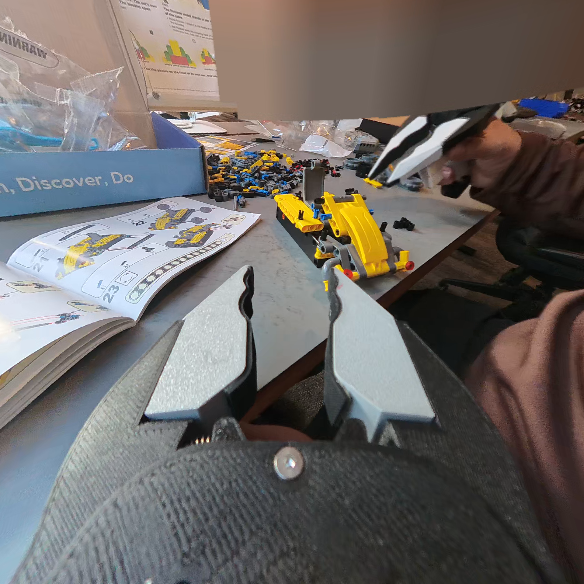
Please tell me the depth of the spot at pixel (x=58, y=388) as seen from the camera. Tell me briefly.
Somewhere near 128 mm.
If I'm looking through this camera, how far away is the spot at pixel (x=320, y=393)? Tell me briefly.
Somewhere near 267 mm.
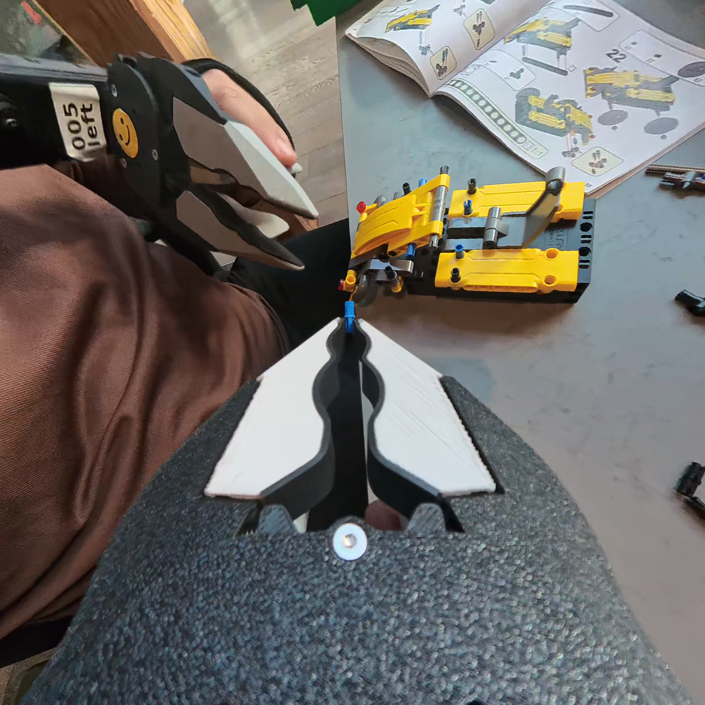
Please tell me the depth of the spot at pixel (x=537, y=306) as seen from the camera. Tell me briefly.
Somewhere near 188 mm.
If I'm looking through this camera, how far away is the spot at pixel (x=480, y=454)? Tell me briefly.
Somewhere near 72 mm.
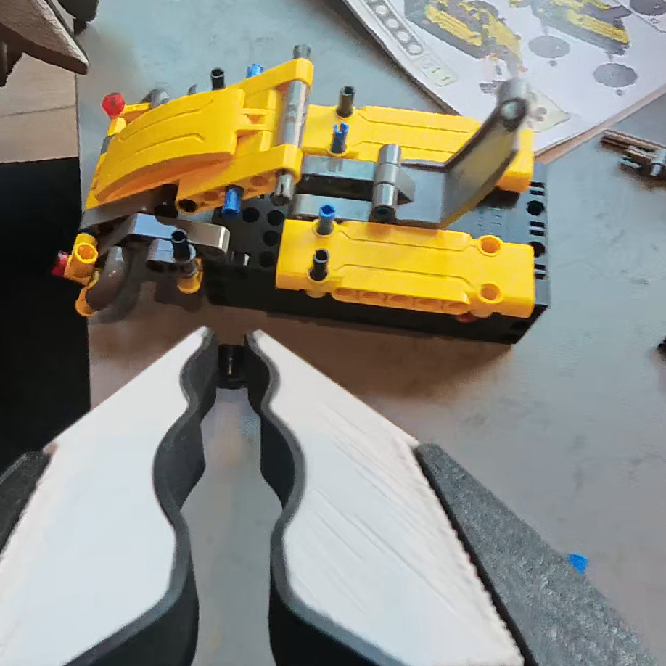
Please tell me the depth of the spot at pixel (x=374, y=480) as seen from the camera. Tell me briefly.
Somewhere near 90 mm.
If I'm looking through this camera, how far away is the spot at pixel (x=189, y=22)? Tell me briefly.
Somewhere near 272 mm.
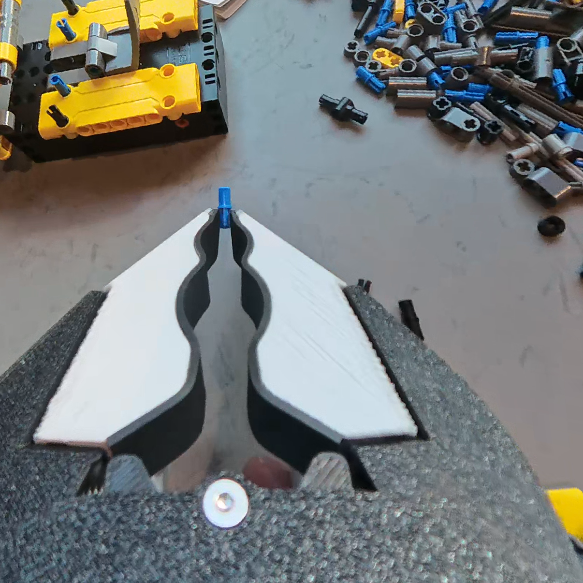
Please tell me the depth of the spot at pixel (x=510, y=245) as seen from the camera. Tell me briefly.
Somewhere near 169 mm.
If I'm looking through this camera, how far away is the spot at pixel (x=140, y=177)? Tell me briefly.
Somewhere near 178 mm.
